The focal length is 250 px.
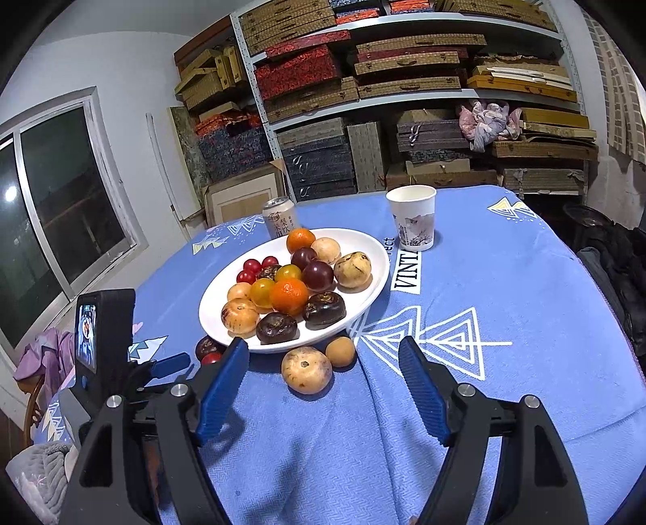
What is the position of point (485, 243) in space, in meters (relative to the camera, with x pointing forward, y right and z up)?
(0.315, 0.241, 0.048)

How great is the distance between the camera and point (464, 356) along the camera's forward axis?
18.8cm

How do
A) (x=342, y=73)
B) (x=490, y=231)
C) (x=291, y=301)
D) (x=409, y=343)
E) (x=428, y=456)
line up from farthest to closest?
1. (x=342, y=73)
2. (x=490, y=231)
3. (x=291, y=301)
4. (x=428, y=456)
5. (x=409, y=343)

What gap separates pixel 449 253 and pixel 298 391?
0.271 m

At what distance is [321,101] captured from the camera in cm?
106.8

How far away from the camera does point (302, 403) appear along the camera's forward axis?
7.82 inches

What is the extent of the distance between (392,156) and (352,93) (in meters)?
0.447

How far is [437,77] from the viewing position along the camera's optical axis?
2.711 ft

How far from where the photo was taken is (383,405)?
0.554 ft

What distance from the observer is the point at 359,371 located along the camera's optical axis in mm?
214

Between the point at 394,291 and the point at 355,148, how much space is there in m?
1.176

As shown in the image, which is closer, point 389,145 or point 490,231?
point 490,231

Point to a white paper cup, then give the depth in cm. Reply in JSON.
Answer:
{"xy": [412, 215], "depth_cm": 31.6}

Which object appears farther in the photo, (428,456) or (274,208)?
(274,208)

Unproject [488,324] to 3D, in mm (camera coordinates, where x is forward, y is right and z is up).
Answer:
(205, 163, -48)

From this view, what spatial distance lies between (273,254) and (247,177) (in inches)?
46.69

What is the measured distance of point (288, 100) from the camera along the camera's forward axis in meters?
1.098

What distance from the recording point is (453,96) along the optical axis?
0.863 m

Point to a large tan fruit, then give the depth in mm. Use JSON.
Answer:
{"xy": [307, 370], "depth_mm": 197}
